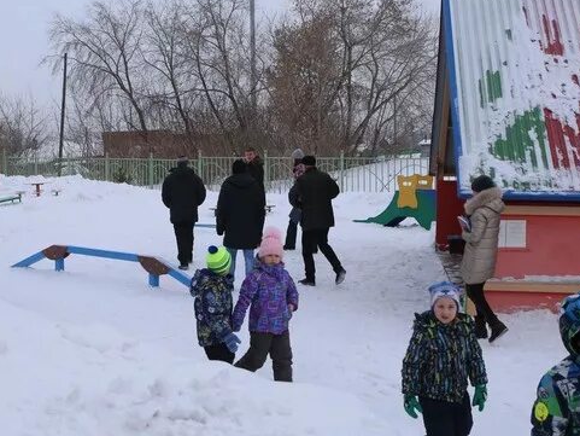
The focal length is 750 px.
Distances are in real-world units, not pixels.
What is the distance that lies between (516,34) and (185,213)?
507 centimetres

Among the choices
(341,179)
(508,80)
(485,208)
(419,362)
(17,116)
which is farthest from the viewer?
(17,116)

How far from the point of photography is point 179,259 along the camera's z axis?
11.1 metres

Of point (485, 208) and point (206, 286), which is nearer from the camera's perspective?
point (206, 286)

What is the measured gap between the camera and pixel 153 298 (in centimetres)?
910

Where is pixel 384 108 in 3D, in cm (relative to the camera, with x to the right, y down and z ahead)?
(436, -510, 3494)

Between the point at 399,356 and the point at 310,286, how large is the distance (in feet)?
10.3

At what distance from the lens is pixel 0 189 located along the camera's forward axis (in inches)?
952

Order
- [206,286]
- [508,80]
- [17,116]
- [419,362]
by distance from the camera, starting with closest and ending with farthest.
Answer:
[419,362] → [206,286] → [508,80] → [17,116]

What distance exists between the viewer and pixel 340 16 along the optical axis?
108 ft

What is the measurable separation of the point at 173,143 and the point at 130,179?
5.96 metres

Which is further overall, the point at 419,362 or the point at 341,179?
the point at 341,179

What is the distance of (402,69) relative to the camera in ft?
113

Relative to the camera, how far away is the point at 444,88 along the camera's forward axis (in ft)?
40.2

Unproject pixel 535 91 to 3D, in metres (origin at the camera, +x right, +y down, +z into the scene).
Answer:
(2.90, -1.50, 8.94)

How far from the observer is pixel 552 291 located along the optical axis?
8.13 m

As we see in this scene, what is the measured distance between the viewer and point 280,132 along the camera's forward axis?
33.1 metres

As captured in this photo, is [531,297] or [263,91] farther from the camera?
[263,91]

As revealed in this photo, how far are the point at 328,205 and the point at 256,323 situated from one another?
15.3 ft

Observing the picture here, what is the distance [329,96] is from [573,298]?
99.1 feet

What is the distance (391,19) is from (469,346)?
30355mm

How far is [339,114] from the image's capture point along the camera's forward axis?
33.7m

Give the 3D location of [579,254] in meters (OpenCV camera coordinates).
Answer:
(3.14, 0.39, 8.23)
